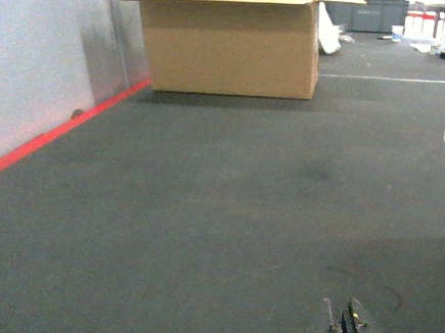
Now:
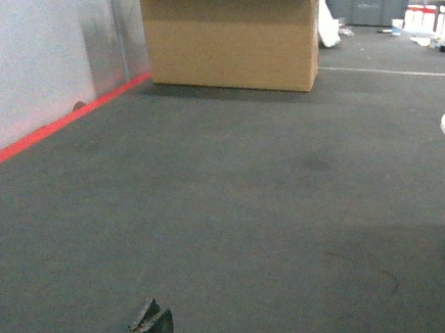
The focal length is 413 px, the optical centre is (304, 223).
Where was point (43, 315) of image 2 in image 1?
out of view
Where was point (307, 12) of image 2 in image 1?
[307, 20]
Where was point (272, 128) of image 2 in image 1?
[272, 136]
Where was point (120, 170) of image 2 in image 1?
[118, 180]
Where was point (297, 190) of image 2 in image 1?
[297, 201]
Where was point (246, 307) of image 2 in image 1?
[244, 326]
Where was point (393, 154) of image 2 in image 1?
[394, 164]
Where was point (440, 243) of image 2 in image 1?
[443, 257]
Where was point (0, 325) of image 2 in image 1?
out of view
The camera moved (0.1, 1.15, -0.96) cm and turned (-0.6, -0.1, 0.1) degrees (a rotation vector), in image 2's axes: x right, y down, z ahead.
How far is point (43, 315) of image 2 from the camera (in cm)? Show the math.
In image 1: out of view, so can't triangulate
Depth ≈ 39.4 cm
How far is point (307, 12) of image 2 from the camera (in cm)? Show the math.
In image 1: (307, 20)
Lens distortion: small
Without the rotation = (307, 20) rotated by (0.6, 0.1, -0.1) degrees = (307, 15)
Disparity in y = 15 - 12 = 3 px, too small to triangulate
Depth ≈ 103.1 cm
